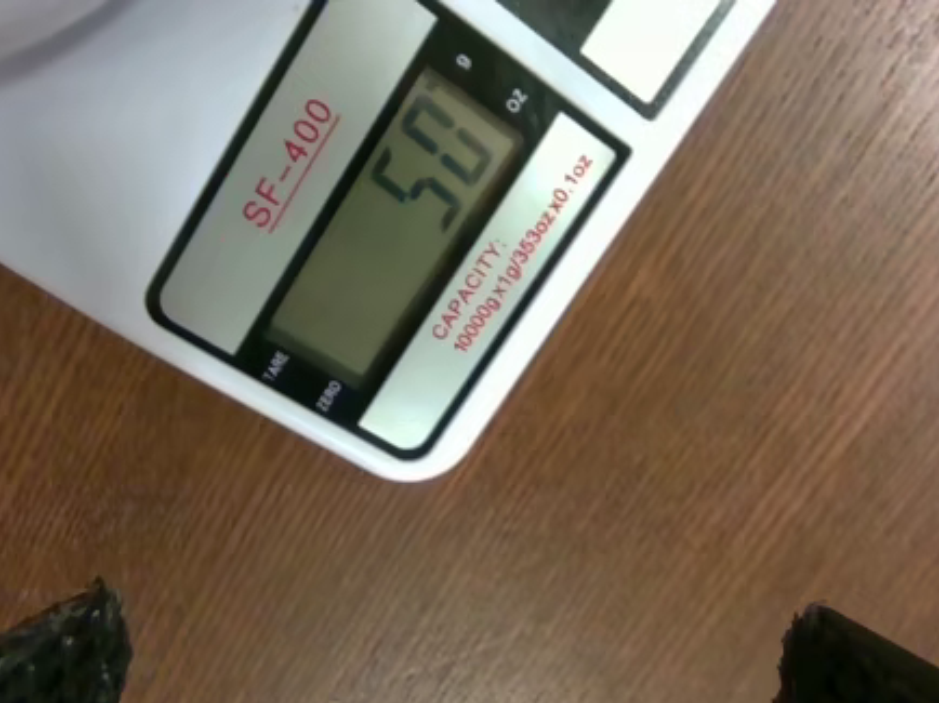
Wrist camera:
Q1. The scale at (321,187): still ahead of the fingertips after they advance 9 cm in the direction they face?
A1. no

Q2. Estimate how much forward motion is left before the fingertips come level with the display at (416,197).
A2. approximately 5 cm

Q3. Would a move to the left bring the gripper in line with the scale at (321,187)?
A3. yes

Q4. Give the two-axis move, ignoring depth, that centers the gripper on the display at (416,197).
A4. 1 cm to the left and 5 cm up

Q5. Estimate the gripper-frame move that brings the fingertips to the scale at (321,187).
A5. 2 cm to the left, 5 cm up and 5 cm forward

